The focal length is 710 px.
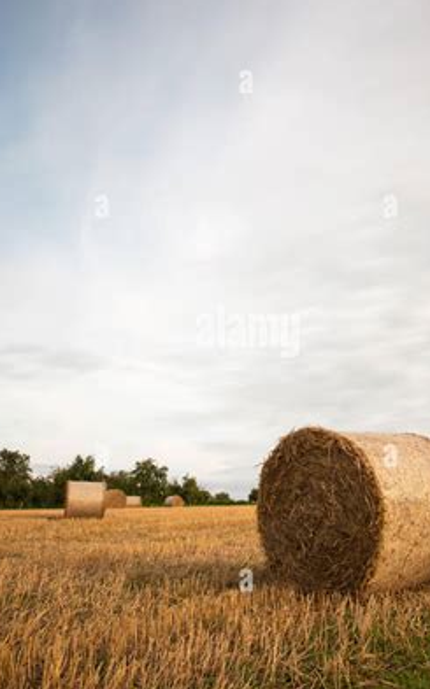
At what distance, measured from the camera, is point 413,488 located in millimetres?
8234

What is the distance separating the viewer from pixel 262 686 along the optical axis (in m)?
4.79

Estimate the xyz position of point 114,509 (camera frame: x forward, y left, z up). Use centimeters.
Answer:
(3576, 504, -855)

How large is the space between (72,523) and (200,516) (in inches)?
295

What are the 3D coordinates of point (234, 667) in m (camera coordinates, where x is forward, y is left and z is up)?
(5.11, -0.14, -2.41)

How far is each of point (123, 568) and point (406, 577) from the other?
13.1 feet

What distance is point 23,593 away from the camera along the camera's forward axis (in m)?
7.98

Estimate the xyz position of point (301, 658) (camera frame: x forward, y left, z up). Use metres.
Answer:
(5.40, -0.68, -2.49)

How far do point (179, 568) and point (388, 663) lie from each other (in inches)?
191

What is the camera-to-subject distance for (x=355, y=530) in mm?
7996

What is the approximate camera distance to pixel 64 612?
263 inches

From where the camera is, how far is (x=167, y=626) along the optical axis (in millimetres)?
6082

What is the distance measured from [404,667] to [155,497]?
64.7 meters

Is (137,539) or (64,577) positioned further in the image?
(137,539)

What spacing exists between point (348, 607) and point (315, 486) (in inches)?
66.6

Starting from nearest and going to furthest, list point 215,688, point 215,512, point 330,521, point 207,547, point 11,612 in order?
point 215,688
point 11,612
point 330,521
point 207,547
point 215,512

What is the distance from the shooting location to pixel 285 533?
29.2 feet

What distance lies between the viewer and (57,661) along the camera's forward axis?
4929 millimetres

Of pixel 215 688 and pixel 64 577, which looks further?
pixel 64 577

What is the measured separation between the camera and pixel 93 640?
18.5 feet

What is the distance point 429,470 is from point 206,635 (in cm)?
410

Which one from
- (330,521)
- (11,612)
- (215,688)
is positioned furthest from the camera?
(330,521)

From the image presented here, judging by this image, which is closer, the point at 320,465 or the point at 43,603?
the point at 43,603
